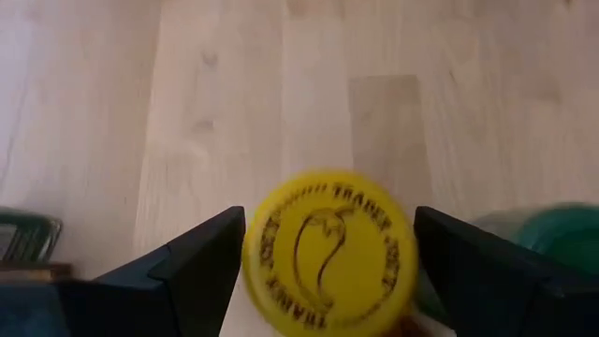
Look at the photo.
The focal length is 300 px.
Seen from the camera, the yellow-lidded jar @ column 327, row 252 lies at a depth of 8 cm.
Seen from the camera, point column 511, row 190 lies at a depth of 19 cm.
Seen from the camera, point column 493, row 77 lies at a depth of 21 cm.
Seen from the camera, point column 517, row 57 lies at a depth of 21 cm.
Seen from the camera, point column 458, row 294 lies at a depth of 8 cm.
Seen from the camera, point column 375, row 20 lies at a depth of 22 cm.
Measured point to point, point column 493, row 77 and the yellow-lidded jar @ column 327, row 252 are 20 cm apart.
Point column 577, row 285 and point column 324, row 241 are 5 cm apart.
